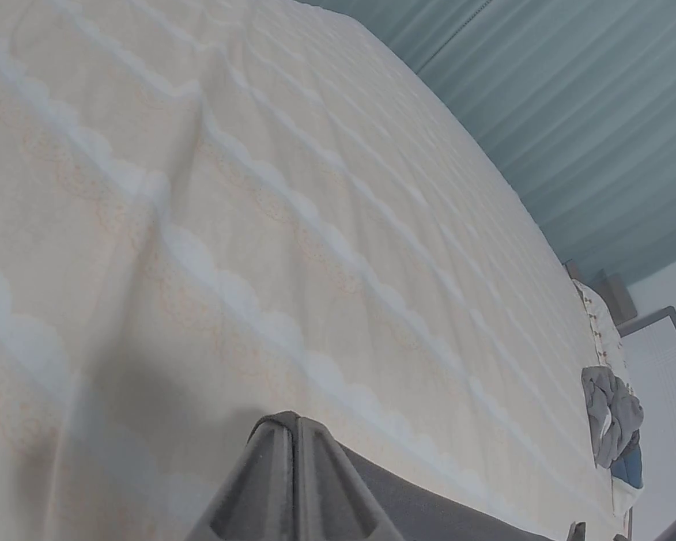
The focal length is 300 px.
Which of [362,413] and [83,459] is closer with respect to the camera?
[83,459]

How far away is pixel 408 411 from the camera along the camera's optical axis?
167 mm

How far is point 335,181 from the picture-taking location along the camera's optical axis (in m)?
0.22

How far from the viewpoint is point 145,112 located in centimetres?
13.6

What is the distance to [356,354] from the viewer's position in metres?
0.16

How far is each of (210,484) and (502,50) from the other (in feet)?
5.28

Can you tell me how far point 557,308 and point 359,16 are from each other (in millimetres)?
1453

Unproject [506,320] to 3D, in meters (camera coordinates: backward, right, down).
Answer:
(-0.343, 0.207, 0.060)

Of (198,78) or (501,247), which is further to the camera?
(501,247)

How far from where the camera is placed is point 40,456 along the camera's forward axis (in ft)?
0.17

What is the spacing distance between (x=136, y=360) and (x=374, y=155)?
28.2cm

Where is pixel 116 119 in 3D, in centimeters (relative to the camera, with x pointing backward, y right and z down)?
(-12.1, -11.5, -8.2)

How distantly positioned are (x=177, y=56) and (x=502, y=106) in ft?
4.80

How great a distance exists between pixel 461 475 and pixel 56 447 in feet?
0.73

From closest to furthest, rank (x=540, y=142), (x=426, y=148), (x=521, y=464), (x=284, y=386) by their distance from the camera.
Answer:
(x=284, y=386)
(x=521, y=464)
(x=426, y=148)
(x=540, y=142)

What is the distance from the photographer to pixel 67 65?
0.11 metres

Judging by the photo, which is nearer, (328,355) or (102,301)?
(102,301)

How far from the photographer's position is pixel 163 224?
0.12m

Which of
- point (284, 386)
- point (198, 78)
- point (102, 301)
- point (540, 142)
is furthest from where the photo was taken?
point (540, 142)

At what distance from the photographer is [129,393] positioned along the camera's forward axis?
8.0cm

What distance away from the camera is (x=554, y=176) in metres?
1.28

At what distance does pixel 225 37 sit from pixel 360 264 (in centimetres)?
25.4

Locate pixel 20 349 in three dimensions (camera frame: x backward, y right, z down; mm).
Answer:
(-60, -99, 26)
